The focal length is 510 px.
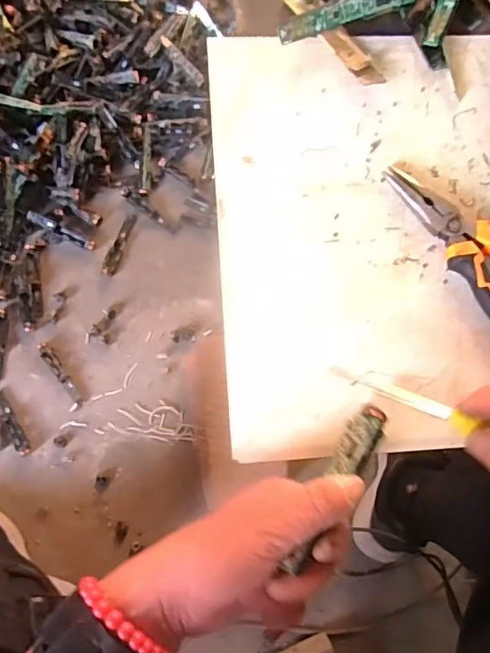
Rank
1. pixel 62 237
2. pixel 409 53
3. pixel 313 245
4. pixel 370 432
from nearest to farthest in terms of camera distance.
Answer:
pixel 370 432
pixel 313 245
pixel 409 53
pixel 62 237

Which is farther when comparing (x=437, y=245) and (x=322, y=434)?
(x=437, y=245)

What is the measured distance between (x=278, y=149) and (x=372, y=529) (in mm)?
491

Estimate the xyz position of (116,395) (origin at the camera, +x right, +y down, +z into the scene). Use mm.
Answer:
(-185, 102, 742)

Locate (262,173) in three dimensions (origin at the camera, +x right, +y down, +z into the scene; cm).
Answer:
(1.2, -10.0, 35.2)

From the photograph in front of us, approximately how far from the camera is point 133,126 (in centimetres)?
81.6

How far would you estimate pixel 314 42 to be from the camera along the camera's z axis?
1.223ft

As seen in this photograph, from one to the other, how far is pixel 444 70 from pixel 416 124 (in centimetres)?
4.5

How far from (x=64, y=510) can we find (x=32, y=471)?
70mm

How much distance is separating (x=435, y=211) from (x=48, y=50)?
2.356 feet

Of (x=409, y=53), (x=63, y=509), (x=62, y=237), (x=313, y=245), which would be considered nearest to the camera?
(x=313, y=245)

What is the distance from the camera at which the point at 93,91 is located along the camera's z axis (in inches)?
31.83

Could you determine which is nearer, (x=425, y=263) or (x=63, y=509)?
(x=425, y=263)

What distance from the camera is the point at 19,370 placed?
2.427 feet

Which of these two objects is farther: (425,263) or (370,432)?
(425,263)

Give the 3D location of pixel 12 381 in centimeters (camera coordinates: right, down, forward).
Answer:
(-32.6, 8.0, 73.5)

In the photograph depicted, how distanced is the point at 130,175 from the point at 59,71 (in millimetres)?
172

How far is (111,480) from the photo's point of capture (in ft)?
2.317

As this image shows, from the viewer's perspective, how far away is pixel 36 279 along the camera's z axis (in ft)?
2.521

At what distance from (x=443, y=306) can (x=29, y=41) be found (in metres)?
0.778

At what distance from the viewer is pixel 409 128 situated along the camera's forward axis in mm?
365

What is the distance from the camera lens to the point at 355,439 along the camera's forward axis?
0.290 metres

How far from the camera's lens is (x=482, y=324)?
332 mm
